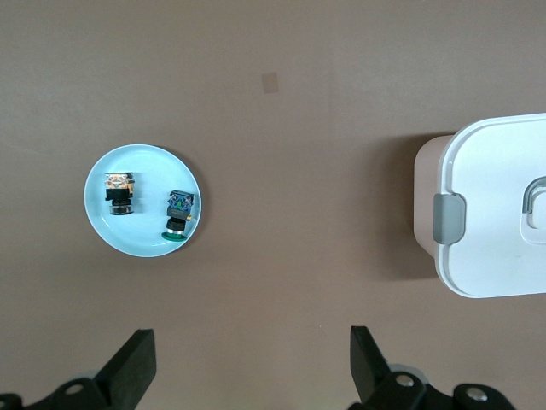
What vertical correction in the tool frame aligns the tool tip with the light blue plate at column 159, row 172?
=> 8.7cm up.
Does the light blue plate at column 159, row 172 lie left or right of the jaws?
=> Left.
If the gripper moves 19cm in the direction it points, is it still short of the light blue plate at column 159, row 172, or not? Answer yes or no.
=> Yes.
